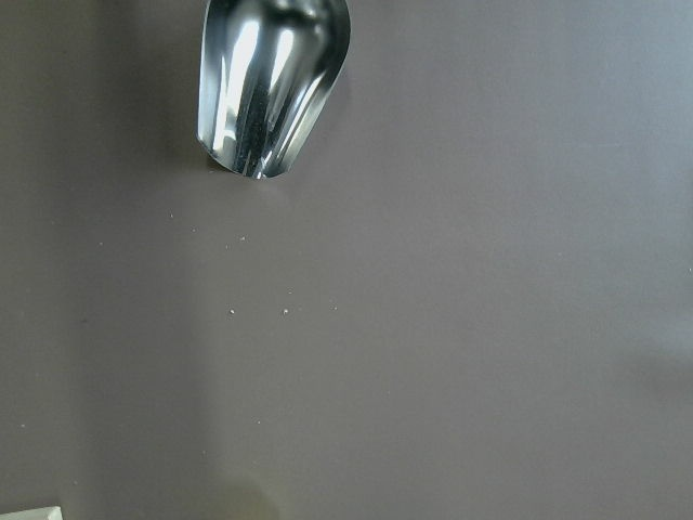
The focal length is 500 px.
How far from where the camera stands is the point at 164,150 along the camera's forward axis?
0.366 m

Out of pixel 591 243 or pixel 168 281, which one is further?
pixel 591 243

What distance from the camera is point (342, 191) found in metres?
0.380

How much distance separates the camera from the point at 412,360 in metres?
0.392

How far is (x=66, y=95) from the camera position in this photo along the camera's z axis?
14.08 inches

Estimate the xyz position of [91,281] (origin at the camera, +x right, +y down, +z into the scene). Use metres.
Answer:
(-0.187, 0.017, 0.365)

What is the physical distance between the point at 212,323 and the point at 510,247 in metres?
0.238

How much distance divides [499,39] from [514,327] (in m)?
0.226

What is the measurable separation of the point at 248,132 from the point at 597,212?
280 millimetres

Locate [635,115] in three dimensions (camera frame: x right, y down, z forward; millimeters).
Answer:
(231, -115, 401)

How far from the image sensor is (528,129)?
39.3 centimetres

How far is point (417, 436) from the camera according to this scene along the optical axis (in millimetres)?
395

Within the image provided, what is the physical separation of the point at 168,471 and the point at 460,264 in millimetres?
273

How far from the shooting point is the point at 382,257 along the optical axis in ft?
1.267

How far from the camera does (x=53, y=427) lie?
1.204 feet

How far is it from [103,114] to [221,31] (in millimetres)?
107

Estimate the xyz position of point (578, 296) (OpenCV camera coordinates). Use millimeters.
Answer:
(186, 31, 404)

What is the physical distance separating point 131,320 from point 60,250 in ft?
0.233

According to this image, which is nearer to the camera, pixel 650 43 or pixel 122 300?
pixel 122 300

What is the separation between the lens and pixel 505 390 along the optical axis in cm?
40.1
